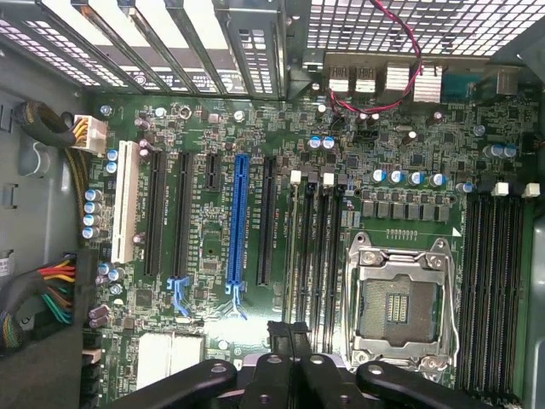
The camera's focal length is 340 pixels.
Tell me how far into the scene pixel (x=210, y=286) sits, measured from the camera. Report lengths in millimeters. 243 mm.
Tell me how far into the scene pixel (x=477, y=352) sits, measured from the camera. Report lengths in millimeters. 231 mm.
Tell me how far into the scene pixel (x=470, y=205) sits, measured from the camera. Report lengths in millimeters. 233 mm.
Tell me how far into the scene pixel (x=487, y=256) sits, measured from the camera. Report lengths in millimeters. 231 mm.
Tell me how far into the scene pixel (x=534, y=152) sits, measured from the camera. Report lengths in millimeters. 233 mm.
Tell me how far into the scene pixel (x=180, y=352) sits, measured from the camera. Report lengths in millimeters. 236 mm.
